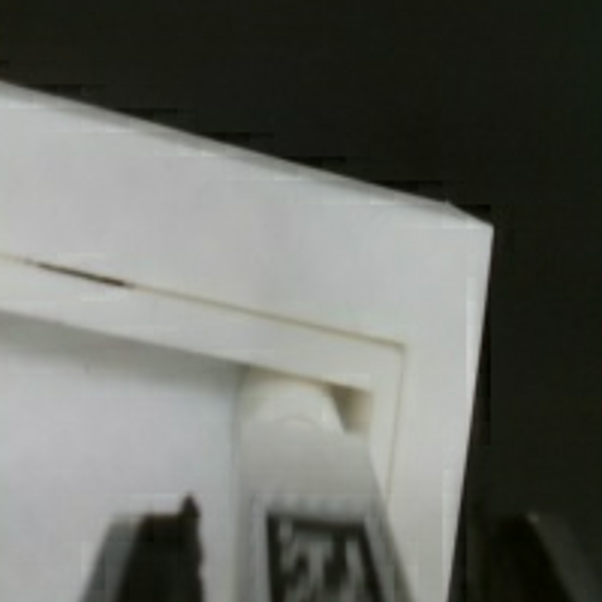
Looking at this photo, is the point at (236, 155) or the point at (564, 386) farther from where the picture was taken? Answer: the point at (564, 386)
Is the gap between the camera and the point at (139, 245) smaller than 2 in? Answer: no
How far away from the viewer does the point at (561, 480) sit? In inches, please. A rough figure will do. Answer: approx. 7 in
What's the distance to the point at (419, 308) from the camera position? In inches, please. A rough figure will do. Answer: approx. 5 in
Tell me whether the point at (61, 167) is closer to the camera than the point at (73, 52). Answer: yes
